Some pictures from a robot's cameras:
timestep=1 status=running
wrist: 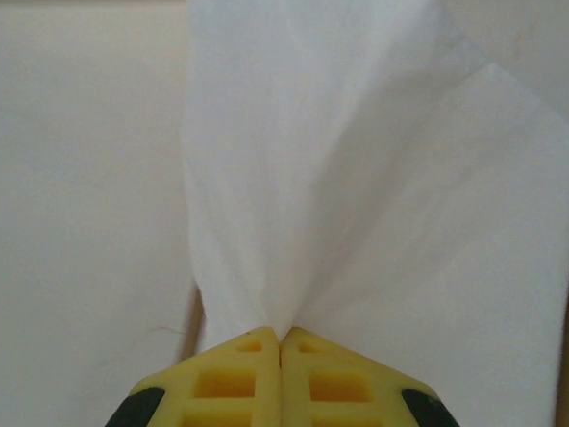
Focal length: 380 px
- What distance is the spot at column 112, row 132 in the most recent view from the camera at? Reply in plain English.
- The spot at column 112, row 132 in the most recent view sits about 334 millimeters away.
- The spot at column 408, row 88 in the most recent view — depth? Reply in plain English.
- The camera is 250 millimeters from the spot at column 408, row 88 in the most recent view.
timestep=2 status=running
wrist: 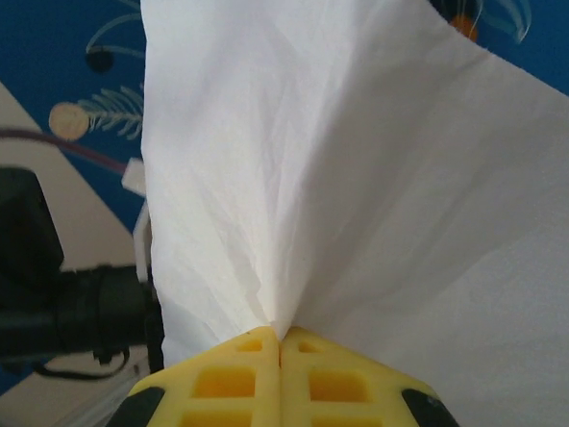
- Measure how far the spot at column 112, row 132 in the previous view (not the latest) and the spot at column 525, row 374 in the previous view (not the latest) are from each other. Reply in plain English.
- 348 millimeters
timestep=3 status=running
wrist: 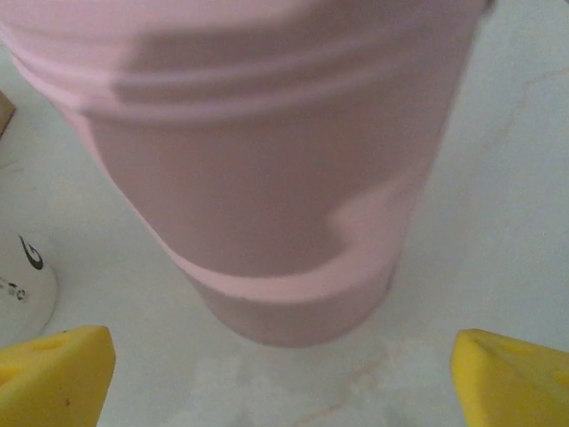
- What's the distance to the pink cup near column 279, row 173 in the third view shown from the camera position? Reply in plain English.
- Roughly 68 millimeters from the viewpoint.
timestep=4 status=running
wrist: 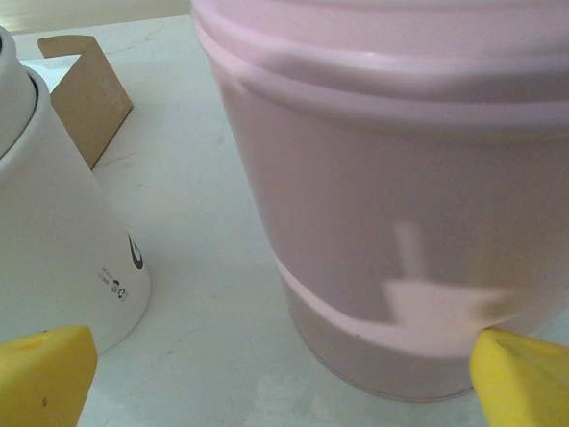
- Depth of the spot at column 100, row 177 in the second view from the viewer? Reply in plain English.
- It's 551 millimeters away.
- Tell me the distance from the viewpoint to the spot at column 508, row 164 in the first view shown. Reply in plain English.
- Approximately 238 millimeters.
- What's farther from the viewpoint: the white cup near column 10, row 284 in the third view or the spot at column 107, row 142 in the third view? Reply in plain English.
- Looks like the white cup near column 10, row 284 in the third view.
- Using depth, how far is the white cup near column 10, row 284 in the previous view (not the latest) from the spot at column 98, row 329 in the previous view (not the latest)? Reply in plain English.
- About 105 millimeters.
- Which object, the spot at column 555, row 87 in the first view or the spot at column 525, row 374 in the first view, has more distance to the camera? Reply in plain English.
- The spot at column 555, row 87 in the first view lies farther out.
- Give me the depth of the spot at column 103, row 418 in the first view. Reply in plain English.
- 288 millimeters or so.
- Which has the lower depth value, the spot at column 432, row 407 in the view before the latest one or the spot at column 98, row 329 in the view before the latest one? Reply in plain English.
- The spot at column 98, row 329 in the view before the latest one is closer.
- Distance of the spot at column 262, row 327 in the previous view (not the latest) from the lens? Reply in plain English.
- 150 millimeters or so.
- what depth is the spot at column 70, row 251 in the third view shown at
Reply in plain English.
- 209 millimeters or so.
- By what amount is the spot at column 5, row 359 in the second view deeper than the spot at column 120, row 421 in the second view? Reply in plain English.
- by 175 millimeters
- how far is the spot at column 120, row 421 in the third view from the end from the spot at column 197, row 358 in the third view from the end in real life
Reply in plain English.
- Straight line: 21 millimeters.
